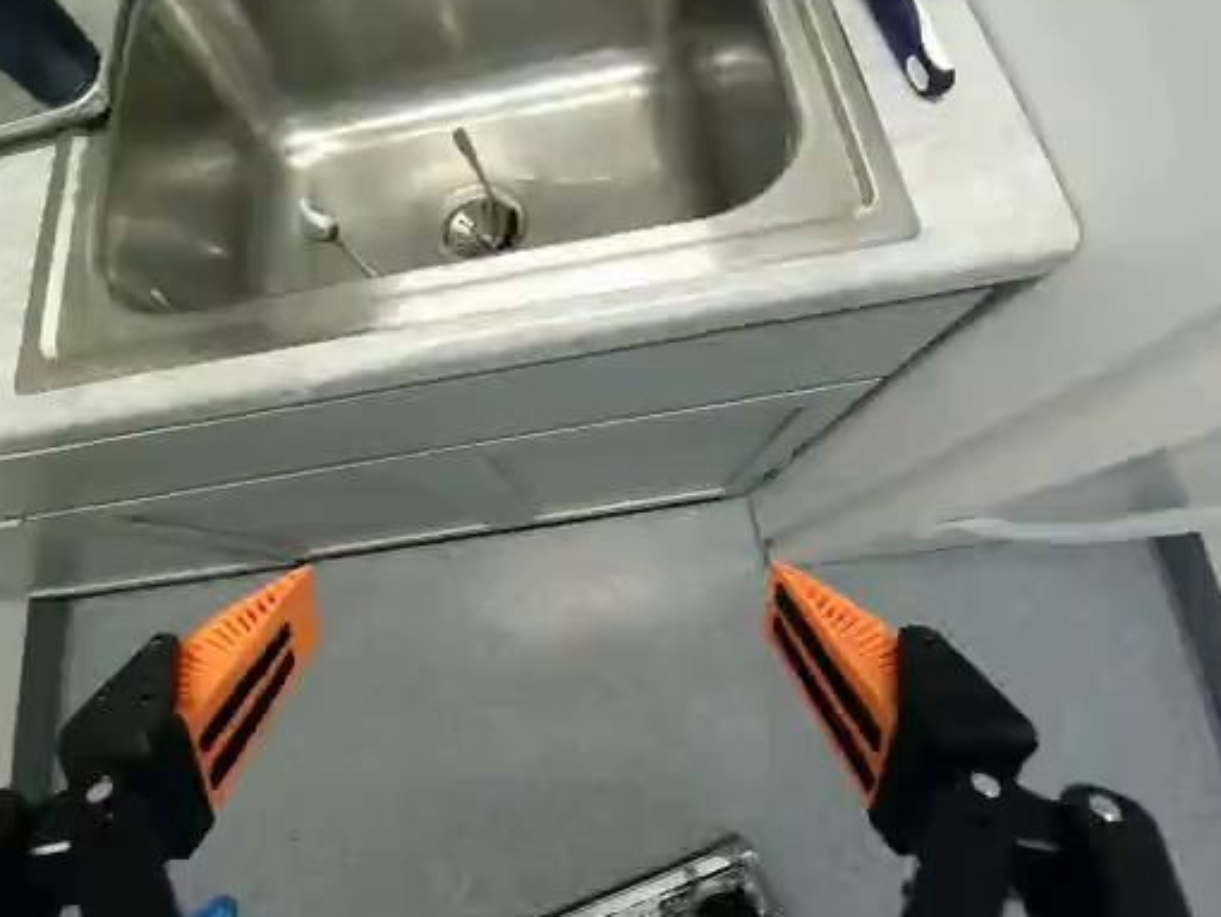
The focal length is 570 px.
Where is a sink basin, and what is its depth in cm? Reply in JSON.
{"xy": [606, 13], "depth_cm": 60.5}
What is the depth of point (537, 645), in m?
1.081
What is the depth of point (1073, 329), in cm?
34.1
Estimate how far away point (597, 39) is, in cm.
62.9
